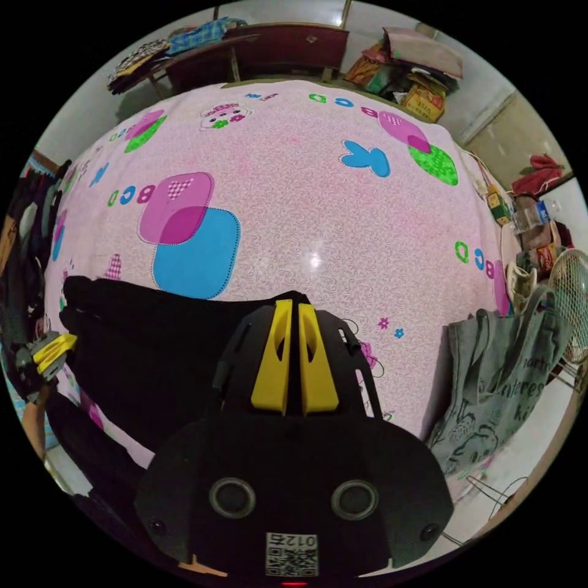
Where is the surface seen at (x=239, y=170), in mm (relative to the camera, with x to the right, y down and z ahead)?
(-86, -208, 224)

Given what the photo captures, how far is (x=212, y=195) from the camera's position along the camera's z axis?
222mm

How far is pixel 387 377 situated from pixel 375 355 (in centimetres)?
4.4

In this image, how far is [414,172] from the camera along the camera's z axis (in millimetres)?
230

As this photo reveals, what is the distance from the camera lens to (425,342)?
8.74 inches

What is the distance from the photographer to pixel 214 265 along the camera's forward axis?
0.220 metres

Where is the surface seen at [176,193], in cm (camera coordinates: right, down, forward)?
(-19.8, -18.1, 22.2)

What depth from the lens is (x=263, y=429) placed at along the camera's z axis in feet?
0.150

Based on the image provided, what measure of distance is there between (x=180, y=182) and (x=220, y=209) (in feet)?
0.378

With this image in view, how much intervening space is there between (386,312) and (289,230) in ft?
0.575

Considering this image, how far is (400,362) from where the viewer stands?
22.0 centimetres

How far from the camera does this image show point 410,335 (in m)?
0.221

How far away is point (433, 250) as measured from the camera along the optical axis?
22.6 centimetres

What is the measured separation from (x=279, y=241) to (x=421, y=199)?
26.9 cm

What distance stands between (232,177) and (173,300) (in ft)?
0.686

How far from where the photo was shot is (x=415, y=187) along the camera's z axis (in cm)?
22.8

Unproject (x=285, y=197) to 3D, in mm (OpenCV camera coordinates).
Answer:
(-10, -147, 223)

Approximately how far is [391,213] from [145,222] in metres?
0.415
